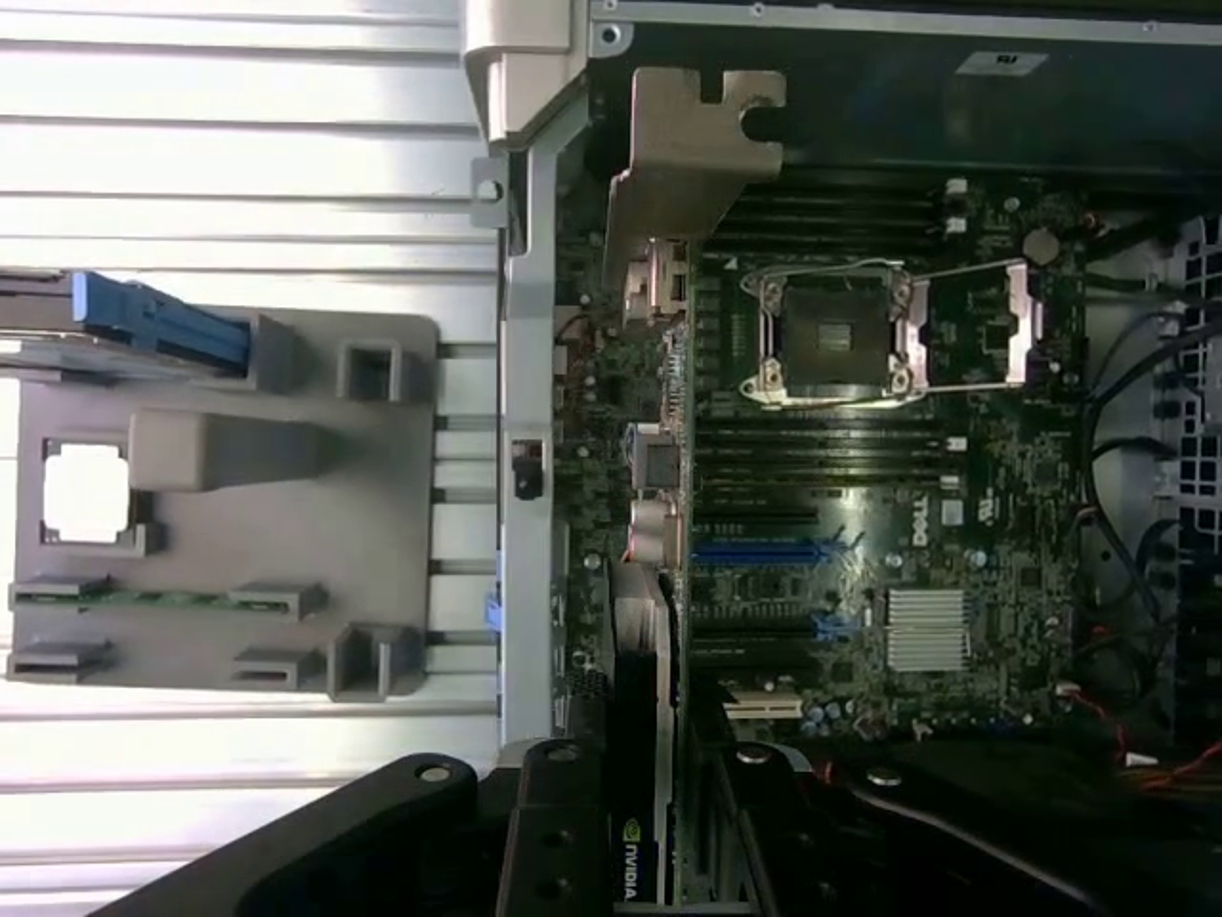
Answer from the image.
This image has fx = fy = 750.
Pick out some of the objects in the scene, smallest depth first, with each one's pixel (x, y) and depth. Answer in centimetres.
gray plastic tray: [277, 537]; 40.8 cm
green motherboard: [905, 566]; 41.0 cm

